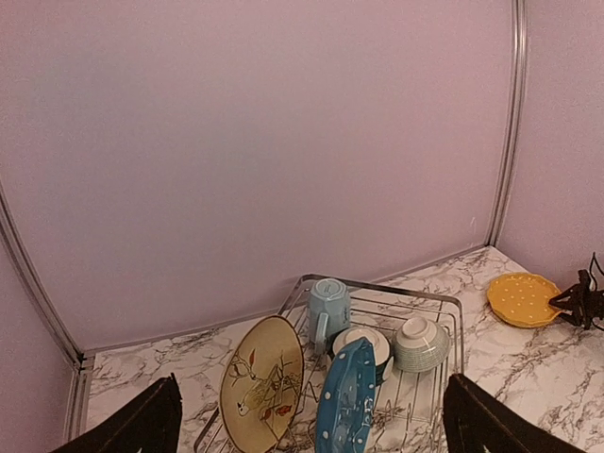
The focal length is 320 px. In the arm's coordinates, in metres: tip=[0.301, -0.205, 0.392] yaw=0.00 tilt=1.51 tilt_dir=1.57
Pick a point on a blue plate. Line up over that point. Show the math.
Blue plate: at (349, 375)
Spot straight below the gripper: below the picture
Error right in the picture ≈ 0.038 m
Error up in the picture ≈ 0.165 m
Picture right, in the arm's axes = (cos(yaw), sin(yaw)) = (cos(0.00), sin(0.00)) = (1.000, 0.000)
Picture up, in the arm's axes = (-sin(yaw), cos(yaw)) = (0.000, 1.000)
Move = error right * picture right + error up * picture up = 0.038 * (1.000, 0.000) + 0.165 * (0.000, 1.000) = (0.038, 0.165) m
Target = tip + move = (0.301, -0.205) + (0.038, 0.165) = (0.339, -0.040) m
Length of the move = sqrt(0.038^2 + 0.165^2) = 0.169 m
Lined up before moving (within 0.02 m)? 0.169 >= 0.02, so no
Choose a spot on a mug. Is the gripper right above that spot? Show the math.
Mug: at (330, 297)
Spot straight below the gripper: below the picture
Error right in the picture ≈ 0.026 m
Error up in the picture ≈ 0.349 m
Picture right, in the arm's axes = (cos(yaw), sin(yaw)) = (cos(0.00), sin(0.00)) = (1.000, 0.000)
Picture up, in the arm's axes = (-sin(yaw), cos(yaw)) = (0.000, 1.000)
Move = error right * picture right + error up * picture up = 0.026 * (1.000, 0.000) + 0.349 * (0.000, 1.000) = (0.026, 0.349) m
Target = tip + move = (0.301, -0.205) + (0.026, 0.349) = (0.327, 0.144) m
Length of the move = sqrt(0.026^2 + 0.349^2) = 0.350 m
Lined up (within 0.02 m)? 0.350 >= 0.02, so no
